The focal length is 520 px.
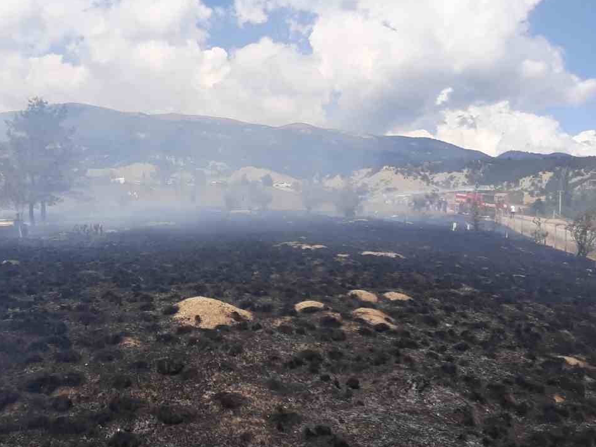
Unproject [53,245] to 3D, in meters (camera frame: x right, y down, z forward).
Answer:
(-31.48, 2.83, 63.11)

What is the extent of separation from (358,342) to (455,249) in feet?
152

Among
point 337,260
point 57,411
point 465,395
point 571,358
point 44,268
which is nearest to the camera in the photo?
point 57,411

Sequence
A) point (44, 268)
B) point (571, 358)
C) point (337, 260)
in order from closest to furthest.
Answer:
point (571, 358), point (44, 268), point (337, 260)

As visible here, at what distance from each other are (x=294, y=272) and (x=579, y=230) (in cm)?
4032

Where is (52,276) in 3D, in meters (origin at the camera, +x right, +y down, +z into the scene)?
(-19.99, 4.32, 39.78)

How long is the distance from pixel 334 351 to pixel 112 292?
54.9 feet

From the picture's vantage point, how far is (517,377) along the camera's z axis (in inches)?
925

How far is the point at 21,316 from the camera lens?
27.9m

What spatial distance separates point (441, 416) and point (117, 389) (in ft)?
40.0

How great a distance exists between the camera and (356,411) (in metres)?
19.2

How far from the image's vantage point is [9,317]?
27933 mm

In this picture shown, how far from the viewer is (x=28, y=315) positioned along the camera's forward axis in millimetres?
28082

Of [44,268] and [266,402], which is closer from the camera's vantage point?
[266,402]

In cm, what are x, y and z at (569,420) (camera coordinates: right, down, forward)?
(980, 724, 2012)

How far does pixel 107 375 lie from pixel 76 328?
6.95 metres

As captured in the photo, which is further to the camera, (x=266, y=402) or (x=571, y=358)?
(x=571, y=358)

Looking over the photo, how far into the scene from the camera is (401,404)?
65.7 feet

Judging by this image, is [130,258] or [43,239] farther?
[43,239]

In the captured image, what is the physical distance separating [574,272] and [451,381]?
37702 millimetres

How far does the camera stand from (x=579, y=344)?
96.2 ft

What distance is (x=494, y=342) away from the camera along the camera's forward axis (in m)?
28.2

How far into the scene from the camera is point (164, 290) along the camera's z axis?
34.9 metres
